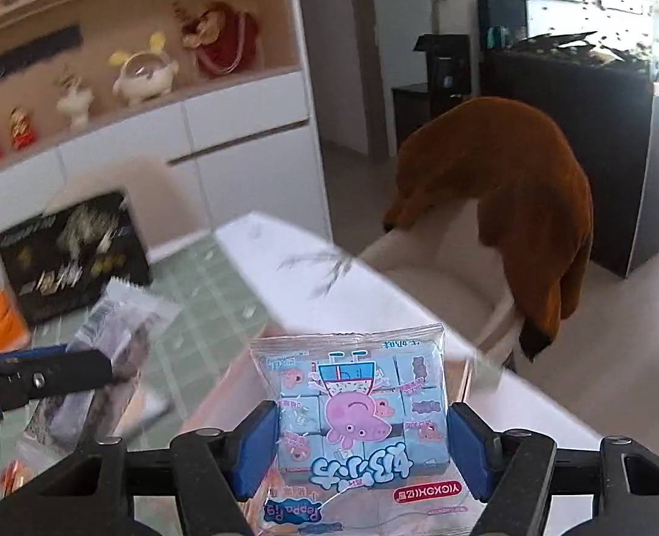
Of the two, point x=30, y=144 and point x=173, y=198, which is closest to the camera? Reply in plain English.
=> The closer one is point x=173, y=198.
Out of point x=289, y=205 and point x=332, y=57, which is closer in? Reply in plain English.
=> I'd say point x=289, y=205.
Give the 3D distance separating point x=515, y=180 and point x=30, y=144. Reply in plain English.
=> They're about 1.45 m apart.
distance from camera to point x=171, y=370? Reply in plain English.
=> 0.49 m from the camera.
